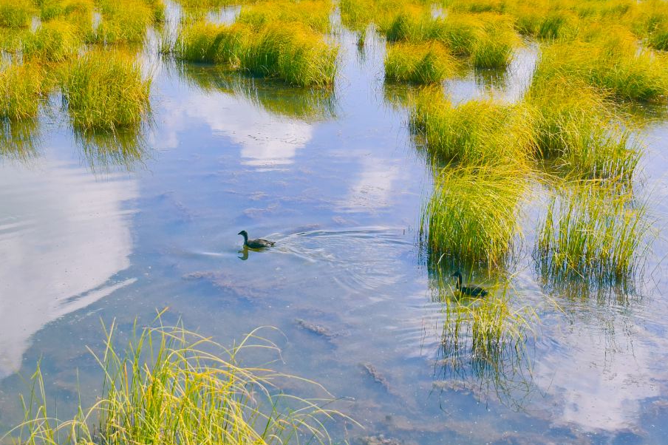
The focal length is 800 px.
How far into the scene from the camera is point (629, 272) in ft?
26.2

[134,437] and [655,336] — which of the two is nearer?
[134,437]

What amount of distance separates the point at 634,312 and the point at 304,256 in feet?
10.1

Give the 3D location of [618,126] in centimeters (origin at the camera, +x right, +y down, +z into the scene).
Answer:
(429, -146, 1233)

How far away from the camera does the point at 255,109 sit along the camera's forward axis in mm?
14603

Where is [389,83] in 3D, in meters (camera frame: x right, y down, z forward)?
(1.17, -2.96, 16.88)

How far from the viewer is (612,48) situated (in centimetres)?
1716

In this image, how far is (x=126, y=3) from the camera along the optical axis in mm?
24096

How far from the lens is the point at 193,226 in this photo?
28.8 ft

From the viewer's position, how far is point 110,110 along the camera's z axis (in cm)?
1256

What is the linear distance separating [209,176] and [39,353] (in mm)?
4881

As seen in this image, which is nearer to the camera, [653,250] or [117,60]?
[653,250]

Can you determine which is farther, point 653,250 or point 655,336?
point 653,250

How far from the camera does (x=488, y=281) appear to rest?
7692 mm

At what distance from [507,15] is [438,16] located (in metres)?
1.96

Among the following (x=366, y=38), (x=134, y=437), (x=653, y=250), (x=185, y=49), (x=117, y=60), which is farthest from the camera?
(x=366, y=38)

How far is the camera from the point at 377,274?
7.79 metres

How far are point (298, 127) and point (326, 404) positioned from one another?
8429 millimetres

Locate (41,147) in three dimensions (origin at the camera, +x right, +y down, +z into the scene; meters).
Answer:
(-4.36, -1.12, 11.62)

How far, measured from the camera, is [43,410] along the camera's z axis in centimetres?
532

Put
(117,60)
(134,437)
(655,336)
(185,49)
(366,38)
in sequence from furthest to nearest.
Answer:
(366,38) → (185,49) → (117,60) → (655,336) → (134,437)

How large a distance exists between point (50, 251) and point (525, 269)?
4738 mm

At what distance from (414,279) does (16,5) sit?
757 inches
